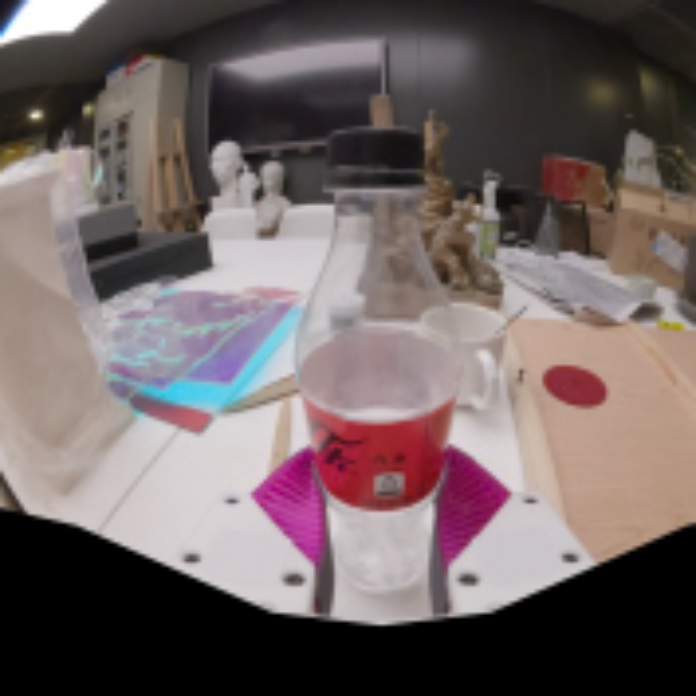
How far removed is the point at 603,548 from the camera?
0.164m

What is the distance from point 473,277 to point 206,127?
9.020ft

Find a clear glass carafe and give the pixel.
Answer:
[371, 261]

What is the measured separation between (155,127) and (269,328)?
264.1cm

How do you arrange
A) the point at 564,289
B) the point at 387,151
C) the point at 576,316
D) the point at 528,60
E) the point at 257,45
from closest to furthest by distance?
the point at 387,151 → the point at 576,316 → the point at 564,289 → the point at 528,60 → the point at 257,45

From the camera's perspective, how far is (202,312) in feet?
1.712

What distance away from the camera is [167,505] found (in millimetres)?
239

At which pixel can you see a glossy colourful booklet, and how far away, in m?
(202,348), 0.413 m

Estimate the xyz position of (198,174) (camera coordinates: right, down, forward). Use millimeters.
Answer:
(-1362, -1466, 2537)

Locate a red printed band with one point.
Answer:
[379,454]

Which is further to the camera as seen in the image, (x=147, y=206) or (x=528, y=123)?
(x=147, y=206)

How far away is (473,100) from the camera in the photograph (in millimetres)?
1879

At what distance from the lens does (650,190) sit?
0.680m

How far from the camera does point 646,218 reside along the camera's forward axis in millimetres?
649

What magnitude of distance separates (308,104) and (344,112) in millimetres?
283

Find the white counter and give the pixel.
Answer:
(178,465)

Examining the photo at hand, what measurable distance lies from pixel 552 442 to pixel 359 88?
2.532 m

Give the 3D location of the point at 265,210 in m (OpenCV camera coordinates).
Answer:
(-0.620, -0.980, 2.307)

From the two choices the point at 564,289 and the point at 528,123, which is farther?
the point at 528,123

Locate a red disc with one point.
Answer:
(576,387)

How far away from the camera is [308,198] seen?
8.111 ft

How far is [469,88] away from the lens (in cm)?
183.9
